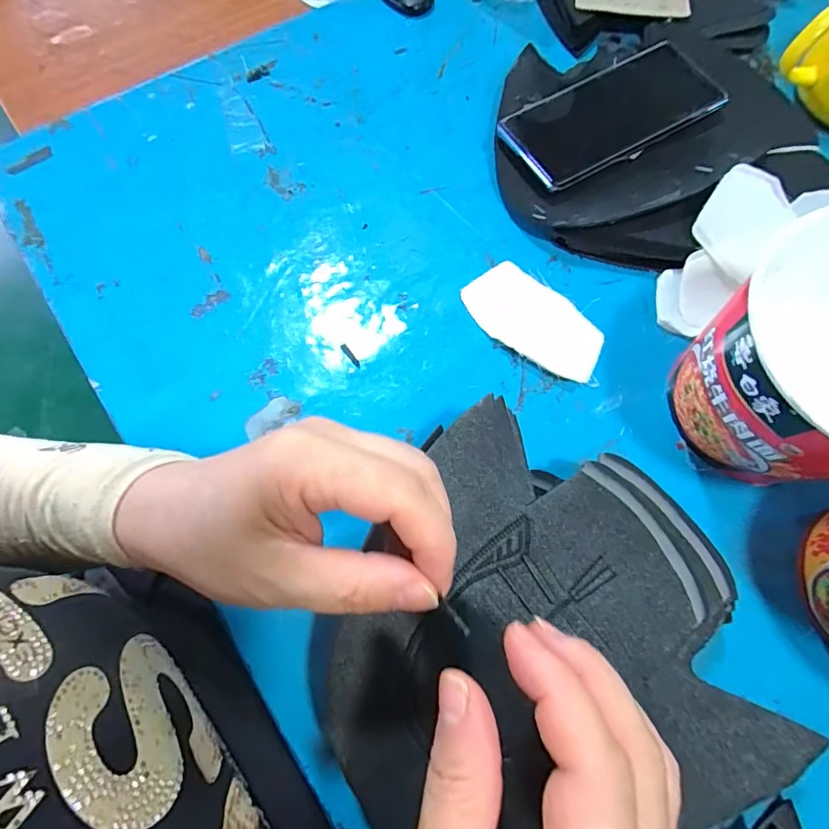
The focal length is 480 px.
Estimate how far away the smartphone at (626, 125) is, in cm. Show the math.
Opposite edges: (520, 160), (701, 71)
Real size parallel to the image plane ~ 14.8 cm
Size in pixels = sqrt((701 - 520)**2 + (160 - 71)**2) = 202 px
Distance = focal length * real size / size in pixels = 480 * 14.8 / 202 = 35.2 cm
